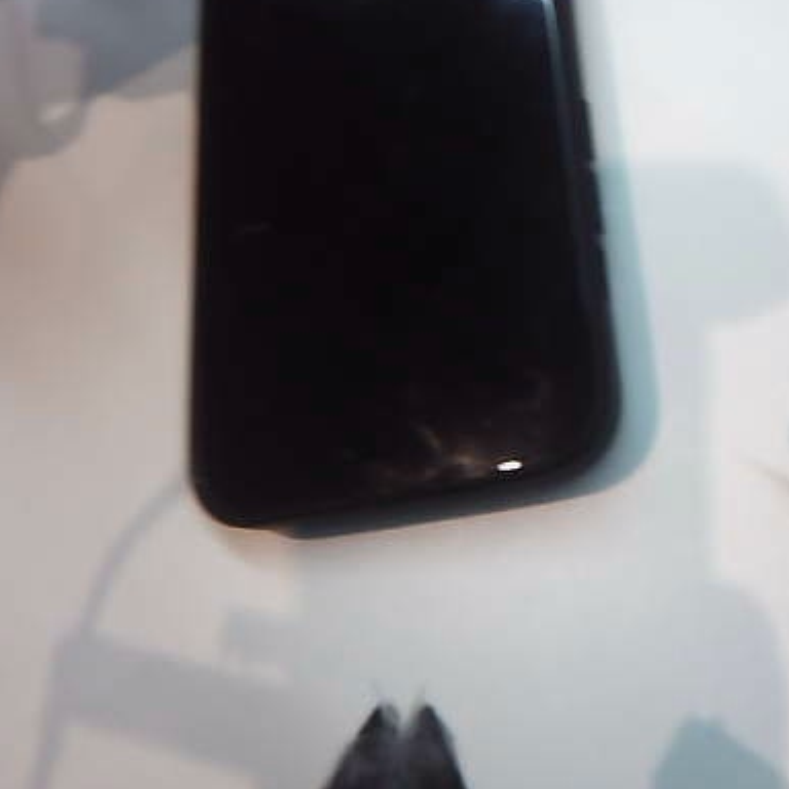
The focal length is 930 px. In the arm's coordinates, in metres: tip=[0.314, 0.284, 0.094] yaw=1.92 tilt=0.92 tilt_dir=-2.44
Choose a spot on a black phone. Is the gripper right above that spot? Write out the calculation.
Black phone: at (403, 340)
Spot straight below the gripper: (583, 702)
Gap right in the image ≈ -0.028 m
Gap up in the image ≈ 0.058 m
Image right, in the arm's axes = (cos(yaw), sin(yaw)) = (cos(1.92), sin(1.92)) = (-0.342, 0.940)
Image up, in the arm's axes = (-sin(yaw), cos(yaw)) = (-0.940, -0.342)
Move = gap right × image right + gap up × image up = -0.028 × (-0.342, 0.940) + 0.058 × (-0.940, -0.342) = (-0.045, -0.046) m
Target = tip + move = (0.314, 0.284) + (-0.045, -0.046) = (0.269, 0.238) m
Length of the move = √((-0.045)² + (-0.046)²) = 0.064 m
Lined up (within 0.02 m)? 0.064 ≥ 0.02, so no
